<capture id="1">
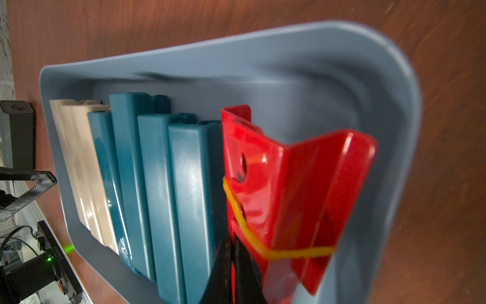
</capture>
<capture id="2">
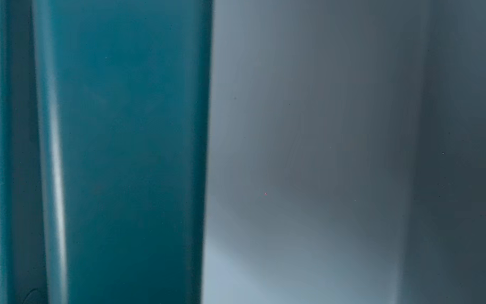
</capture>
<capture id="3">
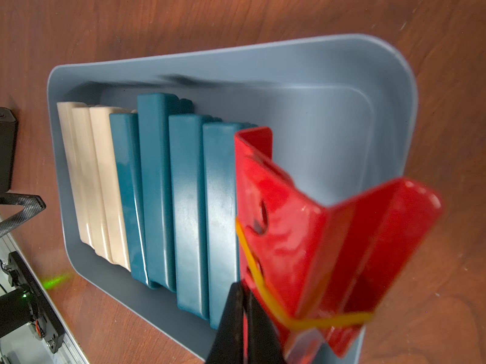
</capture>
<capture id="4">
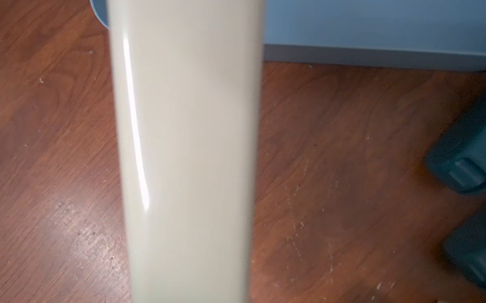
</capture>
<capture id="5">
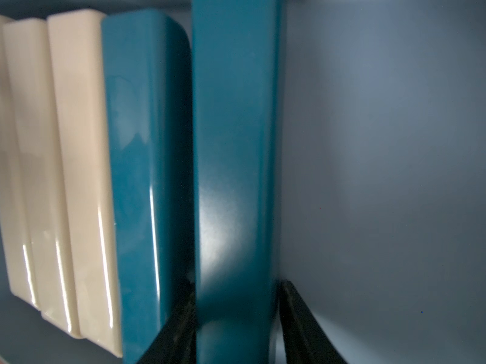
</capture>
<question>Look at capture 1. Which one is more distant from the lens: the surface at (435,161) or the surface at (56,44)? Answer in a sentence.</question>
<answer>Of the surface at (435,161) and the surface at (56,44), the one sitting further away is the surface at (56,44).</answer>
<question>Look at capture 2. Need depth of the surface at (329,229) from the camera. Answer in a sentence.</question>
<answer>The z-distance from the camera to the surface at (329,229) is 157 mm.</answer>
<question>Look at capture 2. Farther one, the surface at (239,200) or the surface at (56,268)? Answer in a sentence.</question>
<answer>Measured from the camera, the farther of the surface at (239,200) and the surface at (56,268) is the surface at (239,200).</answer>
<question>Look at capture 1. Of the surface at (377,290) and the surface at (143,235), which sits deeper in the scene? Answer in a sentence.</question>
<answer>Seen from the camera, of the surface at (377,290) and the surface at (143,235) the further one is the surface at (143,235).</answer>
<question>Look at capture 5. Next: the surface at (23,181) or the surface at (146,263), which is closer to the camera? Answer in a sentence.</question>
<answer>Between the surface at (23,181) and the surface at (146,263), the one more in the foreground is the surface at (146,263).</answer>
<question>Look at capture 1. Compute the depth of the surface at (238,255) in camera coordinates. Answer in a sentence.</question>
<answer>Relative to the camera, the surface at (238,255) sits at a depth of 71 mm.</answer>
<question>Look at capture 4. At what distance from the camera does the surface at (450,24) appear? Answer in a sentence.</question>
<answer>In camera coordinates, the surface at (450,24) has a depth of 219 mm.</answer>
